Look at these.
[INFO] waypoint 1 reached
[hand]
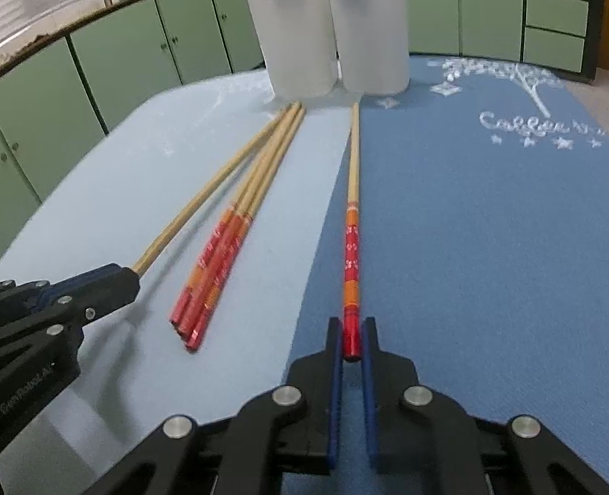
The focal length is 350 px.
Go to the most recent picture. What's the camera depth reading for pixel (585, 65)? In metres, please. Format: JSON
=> {"estimate_m": 1.271}
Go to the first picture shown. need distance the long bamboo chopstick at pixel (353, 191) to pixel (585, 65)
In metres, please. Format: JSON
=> {"estimate_m": 2.110}
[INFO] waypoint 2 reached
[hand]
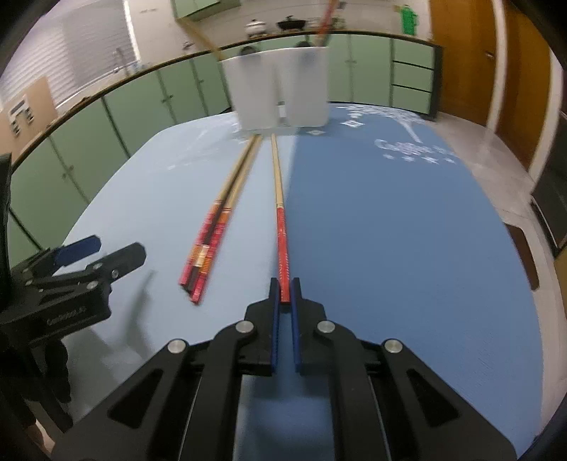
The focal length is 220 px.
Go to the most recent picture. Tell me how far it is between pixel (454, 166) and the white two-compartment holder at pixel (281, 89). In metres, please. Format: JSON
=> {"estimate_m": 0.255}
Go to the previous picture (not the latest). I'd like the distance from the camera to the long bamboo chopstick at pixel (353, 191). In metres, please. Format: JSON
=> {"estimate_m": 0.198}
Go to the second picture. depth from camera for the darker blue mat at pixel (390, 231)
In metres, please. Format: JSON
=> {"estimate_m": 0.152}
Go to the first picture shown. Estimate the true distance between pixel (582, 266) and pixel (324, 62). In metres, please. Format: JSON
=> {"estimate_m": 0.287}
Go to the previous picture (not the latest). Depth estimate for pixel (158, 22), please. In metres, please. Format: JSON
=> {"estimate_m": 1.325}
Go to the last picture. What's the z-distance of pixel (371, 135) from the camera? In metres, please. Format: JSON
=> {"estimate_m": 0.258}
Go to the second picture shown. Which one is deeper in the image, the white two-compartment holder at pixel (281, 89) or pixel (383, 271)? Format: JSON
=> {"estimate": "white two-compartment holder at pixel (281, 89)"}
